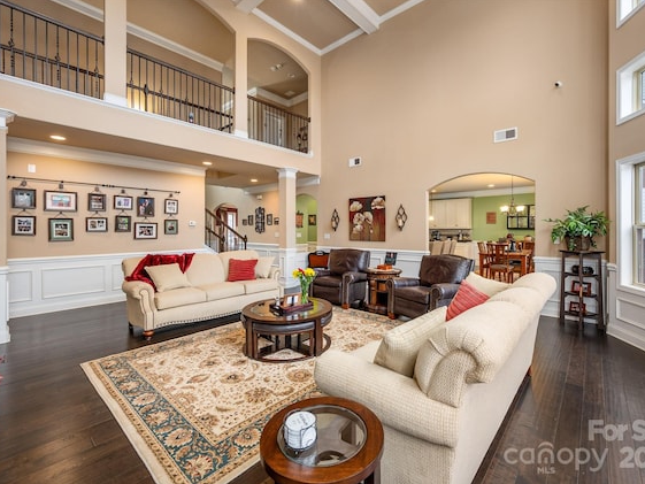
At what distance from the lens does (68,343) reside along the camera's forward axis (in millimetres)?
3775

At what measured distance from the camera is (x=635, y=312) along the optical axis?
3453 millimetres

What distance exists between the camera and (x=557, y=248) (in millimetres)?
4500

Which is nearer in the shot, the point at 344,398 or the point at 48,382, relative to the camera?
the point at 344,398

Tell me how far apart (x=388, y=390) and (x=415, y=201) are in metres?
5.12

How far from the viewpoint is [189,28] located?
274 inches

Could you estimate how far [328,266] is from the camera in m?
6.55

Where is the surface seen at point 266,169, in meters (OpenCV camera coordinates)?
(-1.23, -1.61, 7.10)

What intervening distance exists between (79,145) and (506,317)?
6.52 m

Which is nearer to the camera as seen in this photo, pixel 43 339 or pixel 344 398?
pixel 344 398

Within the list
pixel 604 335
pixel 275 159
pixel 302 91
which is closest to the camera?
pixel 604 335

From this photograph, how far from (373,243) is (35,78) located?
227 inches

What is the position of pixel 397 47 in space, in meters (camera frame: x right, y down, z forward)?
(1.55, -3.97, 6.37)

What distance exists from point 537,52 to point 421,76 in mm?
1952

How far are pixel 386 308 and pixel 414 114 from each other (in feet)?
12.5

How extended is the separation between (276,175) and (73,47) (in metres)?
4.68

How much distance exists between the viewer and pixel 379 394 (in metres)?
1.37

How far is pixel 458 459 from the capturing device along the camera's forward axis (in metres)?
1.27

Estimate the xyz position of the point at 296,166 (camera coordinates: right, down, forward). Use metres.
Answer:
(-0.57, -1.73, 7.23)

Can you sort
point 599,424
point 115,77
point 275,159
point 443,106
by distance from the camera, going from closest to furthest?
point 599,424
point 115,77
point 443,106
point 275,159

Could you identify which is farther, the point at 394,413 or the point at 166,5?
the point at 166,5

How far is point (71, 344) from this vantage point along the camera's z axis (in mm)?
3736

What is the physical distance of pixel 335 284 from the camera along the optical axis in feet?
17.2
